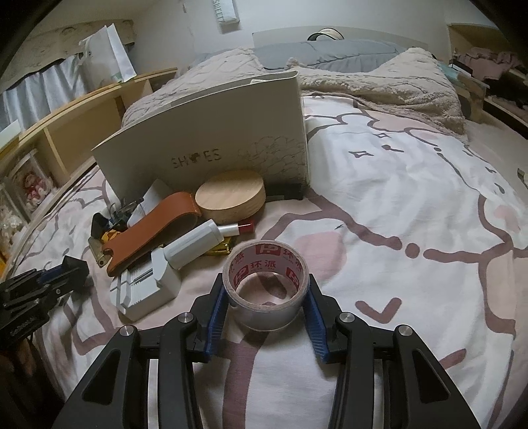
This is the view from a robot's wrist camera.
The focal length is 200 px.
Operator: I'm wondering whether the tape at (259, 255) is less wide than 60 mm.
Robot: yes
Operator: Say the depth of the tape at (259, 255).
Robot: 119 mm
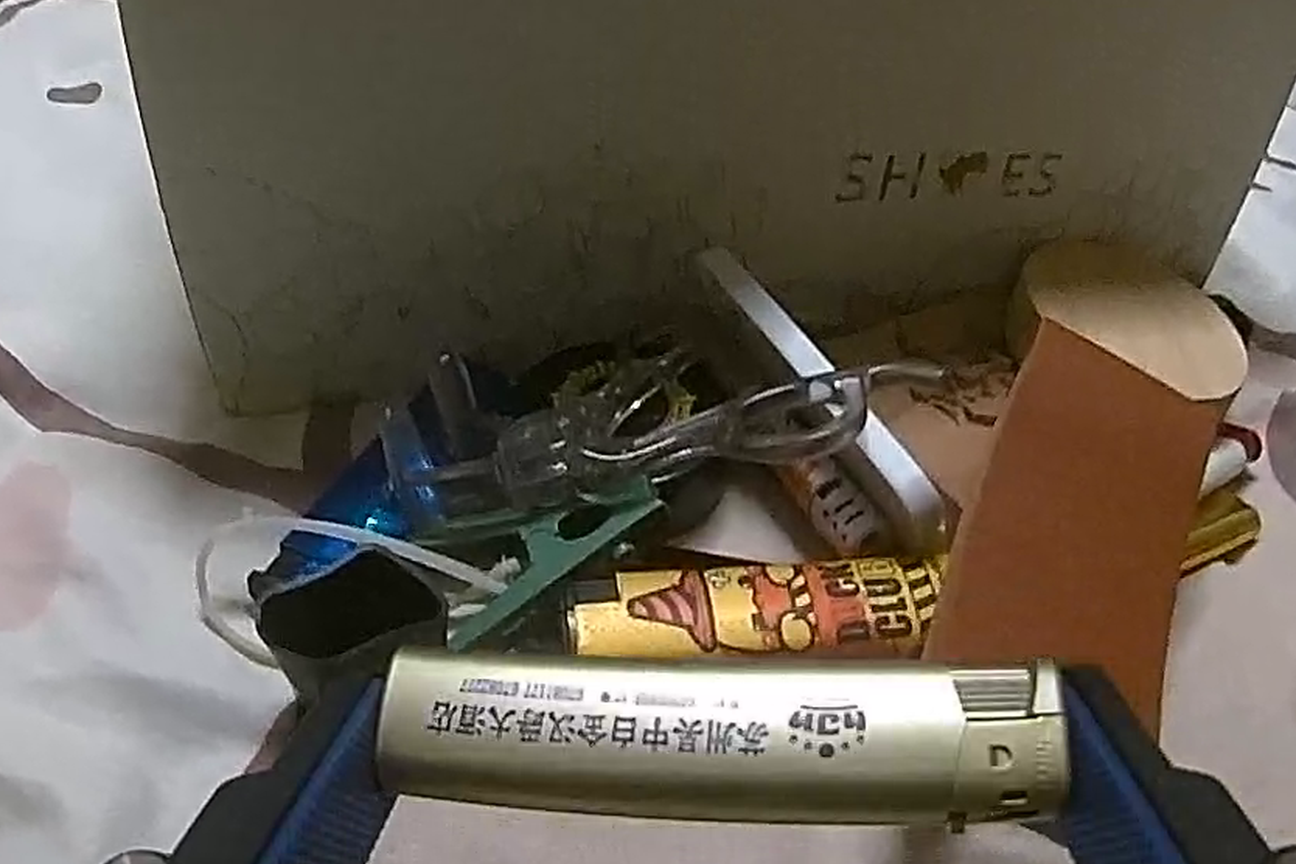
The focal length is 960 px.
Operator: Say the depth of the gold lighter at (698, 738).
Robot: 102 mm
